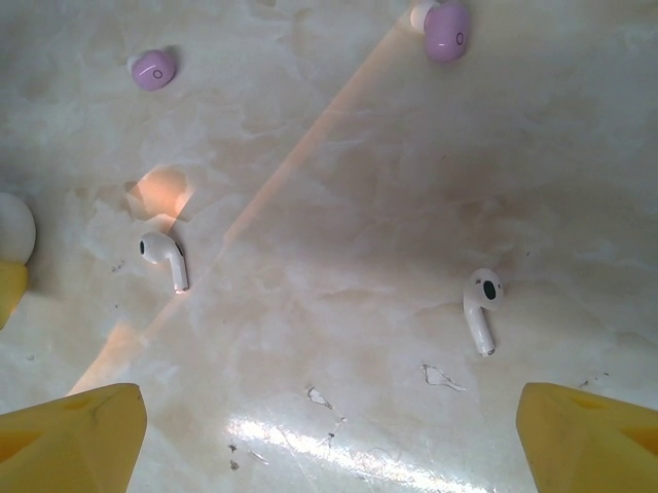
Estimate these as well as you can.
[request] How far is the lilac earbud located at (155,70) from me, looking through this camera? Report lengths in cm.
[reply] Approximately 19.6 centimeters.
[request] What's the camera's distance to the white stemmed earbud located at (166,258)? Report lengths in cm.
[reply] I'd estimate 20.2 centimeters.
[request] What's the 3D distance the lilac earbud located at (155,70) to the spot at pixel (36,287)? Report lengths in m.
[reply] Around 0.145 meters, point to point.
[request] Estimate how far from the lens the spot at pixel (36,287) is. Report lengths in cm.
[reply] About 23.5 centimeters.
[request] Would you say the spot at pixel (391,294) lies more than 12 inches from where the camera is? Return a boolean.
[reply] False
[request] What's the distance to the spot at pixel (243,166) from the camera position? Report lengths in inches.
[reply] I'd estimate 7.5 inches.
